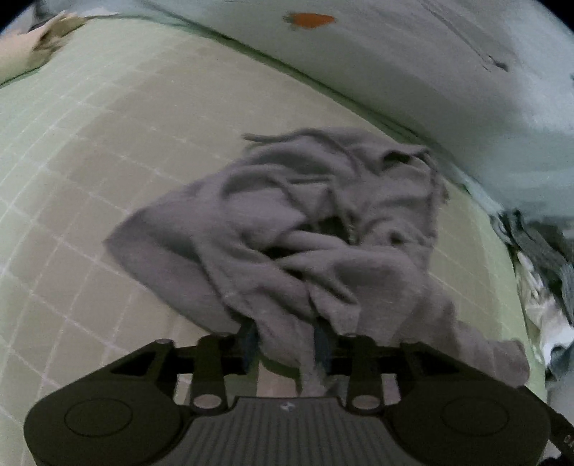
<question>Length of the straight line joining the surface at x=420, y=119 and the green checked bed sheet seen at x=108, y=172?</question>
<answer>44.2 centimetres</answer>
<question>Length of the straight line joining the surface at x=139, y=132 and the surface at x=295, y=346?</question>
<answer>25.0 centimetres</answer>
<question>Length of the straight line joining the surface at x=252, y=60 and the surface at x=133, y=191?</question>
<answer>31.6 centimetres</answer>
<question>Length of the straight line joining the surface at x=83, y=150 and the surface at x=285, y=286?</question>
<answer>23.9 centimetres</answer>
